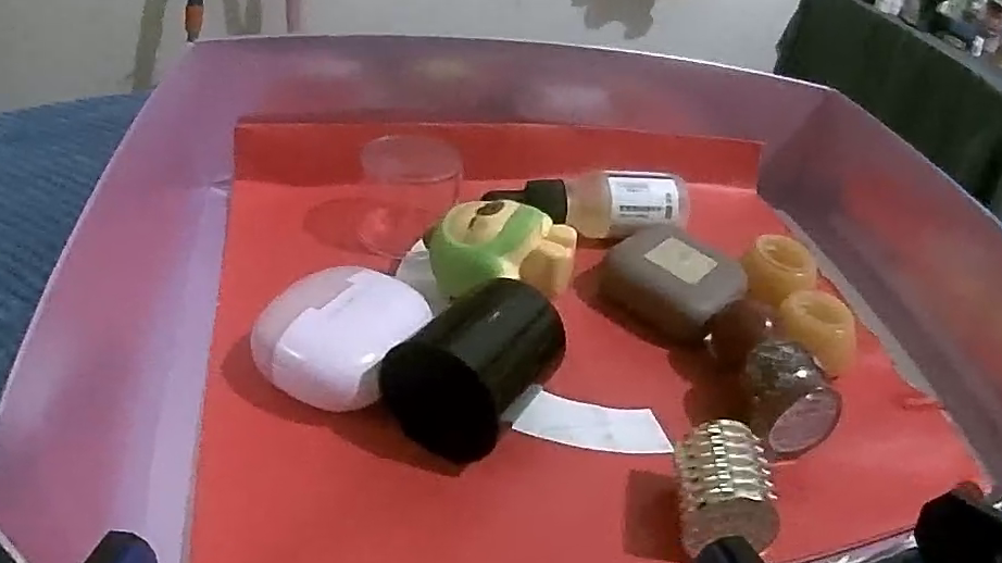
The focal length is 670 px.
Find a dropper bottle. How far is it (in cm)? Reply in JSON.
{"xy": [629, 200], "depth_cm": 25.4}
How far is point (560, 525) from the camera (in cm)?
16.6
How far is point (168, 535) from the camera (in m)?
0.155
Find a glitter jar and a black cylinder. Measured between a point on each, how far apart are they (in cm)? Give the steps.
Glitter jar: pixel (792, 393), depth ≈ 17.6 cm
Black cylinder: pixel (472, 372), depth ≈ 16.4 cm
Offset across the image ≈ 9.7 cm
Depth offset = 17.6 − 16.4 = 1.2 cm
Total distance = √(offset across the image² + depth offset²) = √(9.7² + 1.2²) = 9.8 cm
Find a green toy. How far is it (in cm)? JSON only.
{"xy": [493, 247], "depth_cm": 20.5}
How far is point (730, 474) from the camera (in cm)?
15.2
